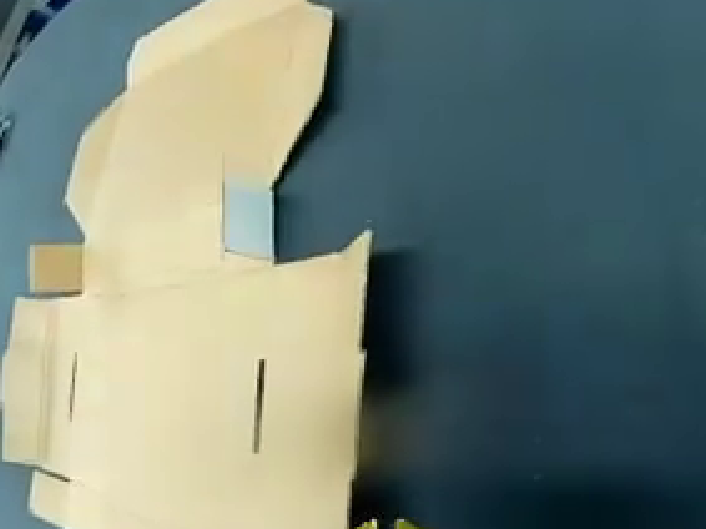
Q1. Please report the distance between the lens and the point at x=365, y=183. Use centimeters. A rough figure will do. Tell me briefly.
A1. The distance between the lens and the point at x=365, y=183 is 24 centimeters.

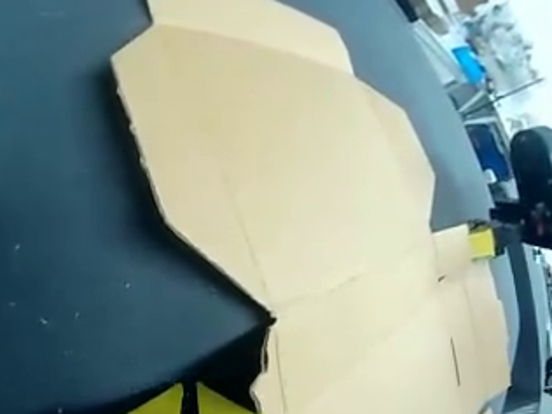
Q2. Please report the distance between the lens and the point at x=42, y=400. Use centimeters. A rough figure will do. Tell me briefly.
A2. The distance between the lens and the point at x=42, y=400 is 7 centimeters.

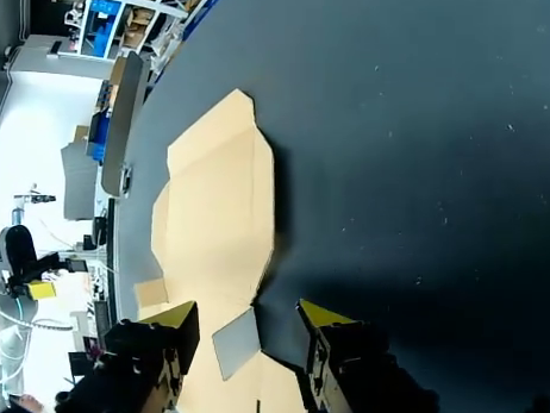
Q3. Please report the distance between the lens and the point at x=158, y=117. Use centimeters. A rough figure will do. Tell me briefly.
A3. The distance between the lens and the point at x=158, y=117 is 43 centimeters.

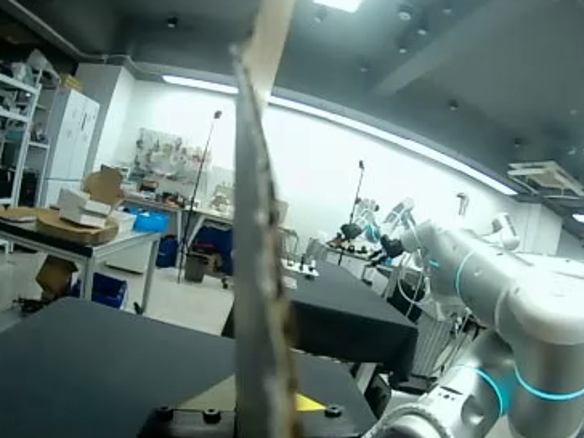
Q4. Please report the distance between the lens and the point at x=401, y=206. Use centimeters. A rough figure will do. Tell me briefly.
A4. The distance between the lens and the point at x=401, y=206 is 227 centimeters.

